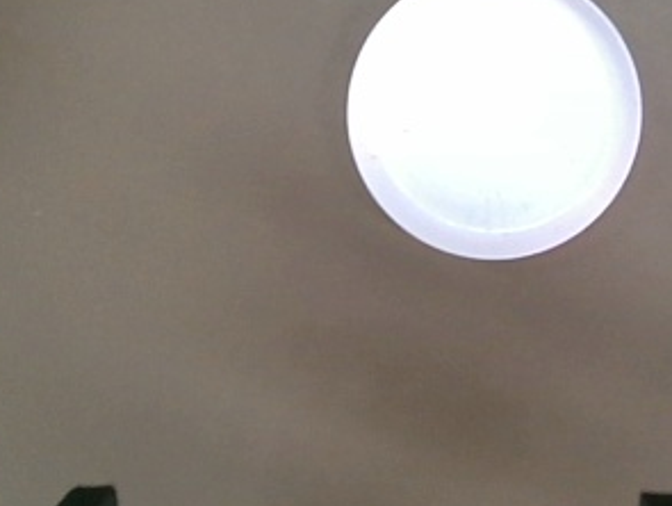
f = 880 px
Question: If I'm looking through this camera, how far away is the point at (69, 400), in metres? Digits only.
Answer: 0.677

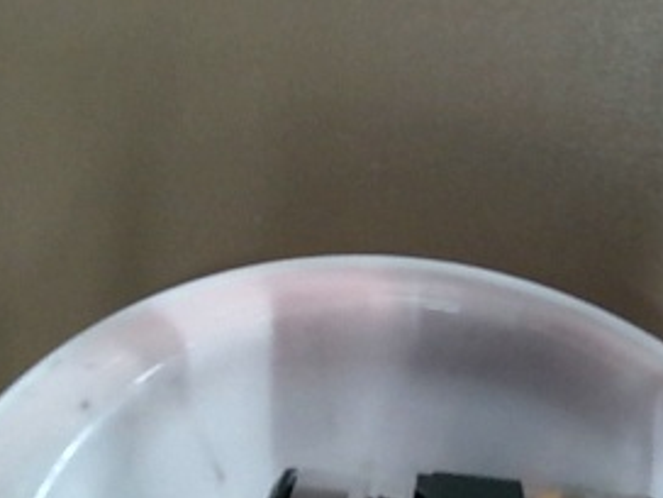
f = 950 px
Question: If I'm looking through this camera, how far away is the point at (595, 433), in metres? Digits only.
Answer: 0.164

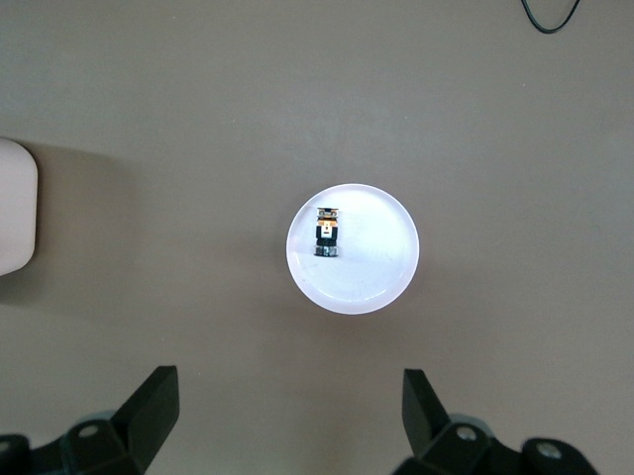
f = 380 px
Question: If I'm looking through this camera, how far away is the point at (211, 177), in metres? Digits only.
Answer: 0.557

